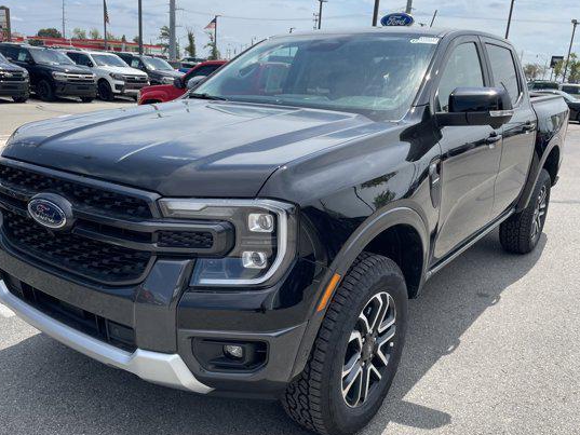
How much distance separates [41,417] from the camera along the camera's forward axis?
2.60 meters

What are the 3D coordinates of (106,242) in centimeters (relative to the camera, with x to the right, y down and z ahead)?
(-68, 9, 211)

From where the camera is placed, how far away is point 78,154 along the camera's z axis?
2274 millimetres

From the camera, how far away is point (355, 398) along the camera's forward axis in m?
2.55

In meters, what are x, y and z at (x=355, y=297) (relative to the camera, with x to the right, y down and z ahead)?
(0.26, 0.32, 2.30)

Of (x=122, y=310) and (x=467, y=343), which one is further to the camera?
(x=467, y=343)

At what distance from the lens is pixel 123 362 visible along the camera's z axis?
2.11m

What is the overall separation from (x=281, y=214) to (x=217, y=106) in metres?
1.51

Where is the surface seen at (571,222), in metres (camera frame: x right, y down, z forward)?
(3.27, 0.06, 6.76)

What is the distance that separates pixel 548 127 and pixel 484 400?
293 cm

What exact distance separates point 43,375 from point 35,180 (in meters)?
1.14

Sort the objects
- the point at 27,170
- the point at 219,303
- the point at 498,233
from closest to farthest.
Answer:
the point at 219,303 < the point at 27,170 < the point at 498,233

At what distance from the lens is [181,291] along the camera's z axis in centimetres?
199

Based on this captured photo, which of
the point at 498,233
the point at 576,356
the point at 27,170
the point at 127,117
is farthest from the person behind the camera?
the point at 498,233

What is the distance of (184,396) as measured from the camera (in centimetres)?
283

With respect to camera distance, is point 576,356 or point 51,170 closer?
point 51,170

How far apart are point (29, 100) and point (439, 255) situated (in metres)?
19.7

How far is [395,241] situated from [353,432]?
0.95 meters

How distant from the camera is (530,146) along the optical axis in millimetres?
4645

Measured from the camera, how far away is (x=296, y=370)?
213 cm

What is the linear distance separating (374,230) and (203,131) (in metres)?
0.86

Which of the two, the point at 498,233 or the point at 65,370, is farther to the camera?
the point at 498,233

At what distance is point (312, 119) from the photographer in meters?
2.89
